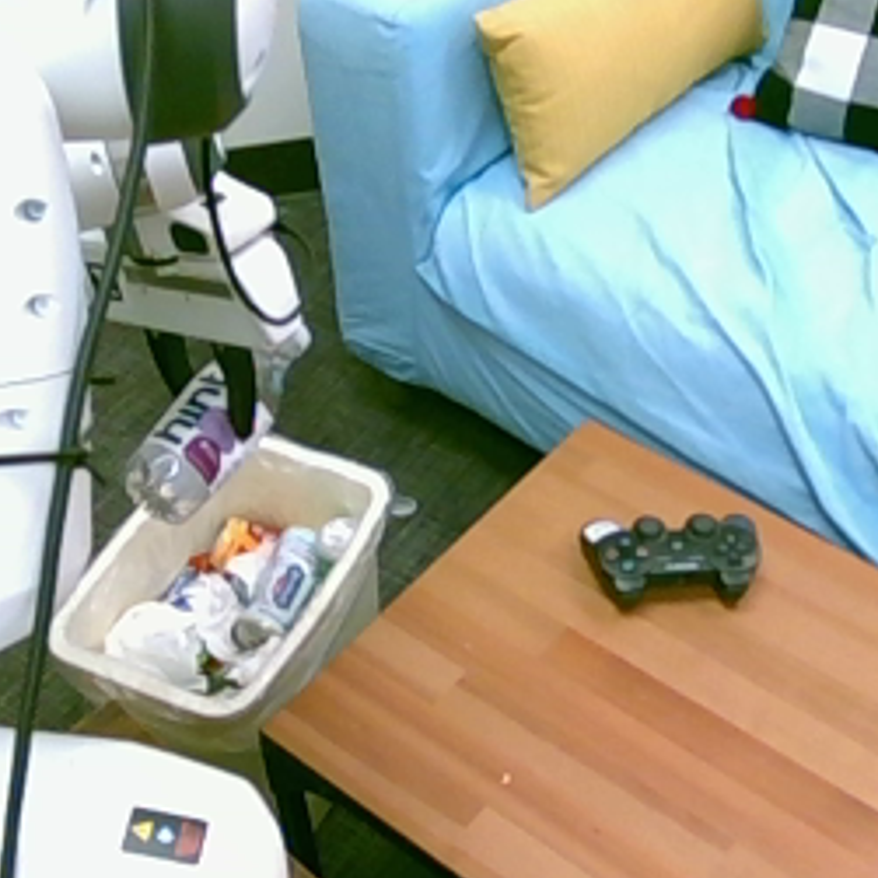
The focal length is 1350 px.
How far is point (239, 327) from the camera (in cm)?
100.5
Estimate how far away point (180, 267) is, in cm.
100.1
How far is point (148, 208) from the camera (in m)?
0.871
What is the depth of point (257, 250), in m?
0.982
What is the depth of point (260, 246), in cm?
98.6
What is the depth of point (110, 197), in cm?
85.5
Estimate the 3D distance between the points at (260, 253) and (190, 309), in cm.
8.2
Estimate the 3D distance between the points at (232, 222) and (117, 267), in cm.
13.6
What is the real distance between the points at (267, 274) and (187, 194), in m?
0.118
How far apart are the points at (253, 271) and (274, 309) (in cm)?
3.2
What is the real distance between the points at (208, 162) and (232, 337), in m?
0.178
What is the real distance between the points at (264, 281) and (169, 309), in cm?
10.5
